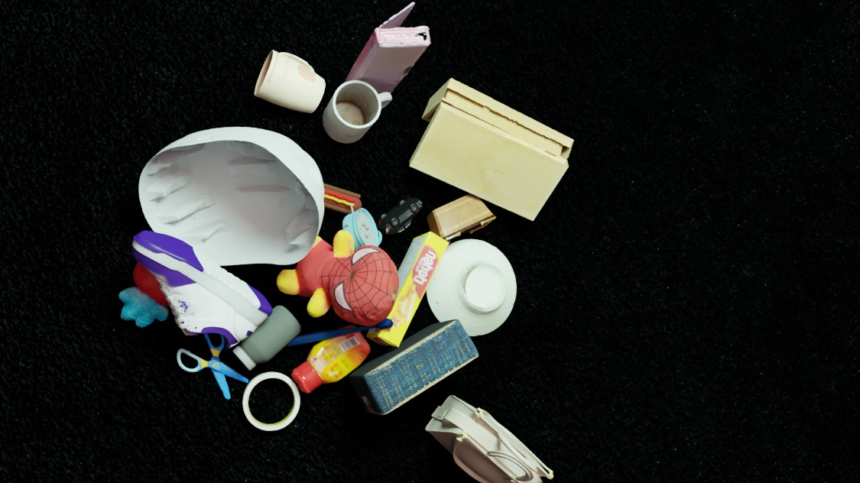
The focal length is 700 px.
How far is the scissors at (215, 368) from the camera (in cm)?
114.5
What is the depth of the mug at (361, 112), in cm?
122.1
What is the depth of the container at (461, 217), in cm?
126.0
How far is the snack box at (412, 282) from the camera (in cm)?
120.1
